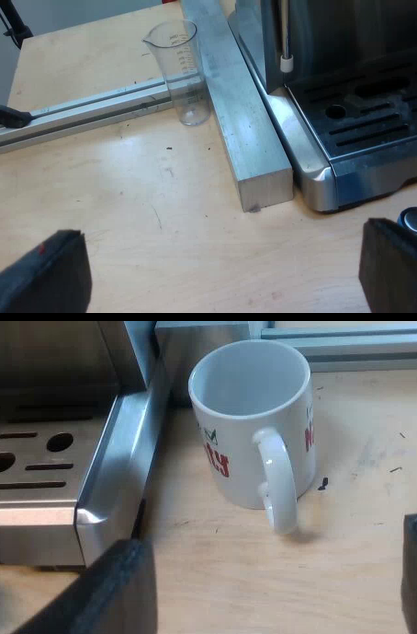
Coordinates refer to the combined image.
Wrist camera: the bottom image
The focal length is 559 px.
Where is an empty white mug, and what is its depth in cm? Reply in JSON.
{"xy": [245, 431], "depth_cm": 34.8}
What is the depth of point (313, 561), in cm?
37.4
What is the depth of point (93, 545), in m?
0.36
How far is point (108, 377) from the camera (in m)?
0.43
